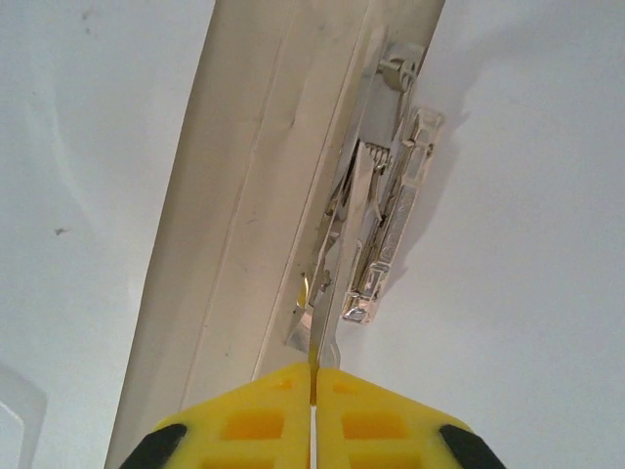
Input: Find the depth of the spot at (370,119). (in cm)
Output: 11.3 cm
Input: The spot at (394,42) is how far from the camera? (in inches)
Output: 4.3 in
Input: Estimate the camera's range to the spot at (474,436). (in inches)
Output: 2.4 in
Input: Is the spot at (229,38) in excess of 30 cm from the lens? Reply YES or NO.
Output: NO
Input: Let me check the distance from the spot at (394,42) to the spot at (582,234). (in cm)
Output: 9.0 cm
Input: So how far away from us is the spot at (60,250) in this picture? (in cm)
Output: 11.1 cm
